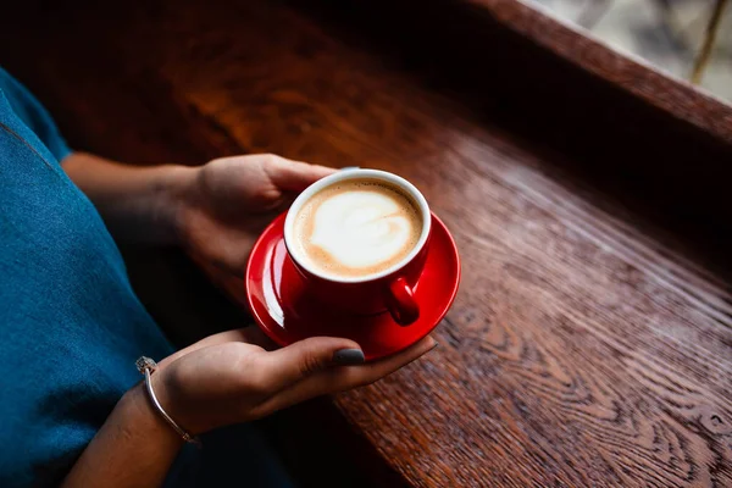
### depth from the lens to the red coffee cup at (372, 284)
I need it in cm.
48.7 centimeters

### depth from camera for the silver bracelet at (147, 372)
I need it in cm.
50.5 centimeters

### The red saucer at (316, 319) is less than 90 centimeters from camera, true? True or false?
true

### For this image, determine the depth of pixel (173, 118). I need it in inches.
30.2 inches

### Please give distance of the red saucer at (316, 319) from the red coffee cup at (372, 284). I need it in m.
0.064 meters

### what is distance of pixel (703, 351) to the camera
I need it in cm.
56.3 centimeters

